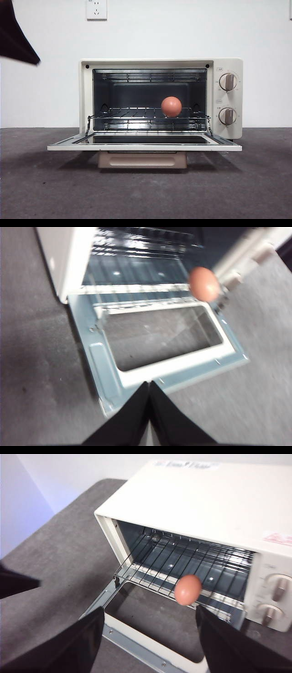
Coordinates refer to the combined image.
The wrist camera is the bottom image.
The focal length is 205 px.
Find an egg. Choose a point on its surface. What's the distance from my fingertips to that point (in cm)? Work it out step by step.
Where the fingertips would meet: at (151, 612), depth ~ 12.3 cm
Egg: at (188, 589), depth ~ 36.2 cm
Ahead = object depth - fingertip depth = 36.2 - 12.3 = 23.9 cm
Right of the fingertips ~ 6.7 cm
Down from the fingertips ~ 1.7 cm
Total distance = sqrt(ahead**2 + right**2 + down**2) = sqrt(23.9**2 + 6.7**2 + 1.7**2) = 24.9 cm
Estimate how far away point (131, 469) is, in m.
0.842
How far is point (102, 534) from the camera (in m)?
0.682
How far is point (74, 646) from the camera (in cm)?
8.3
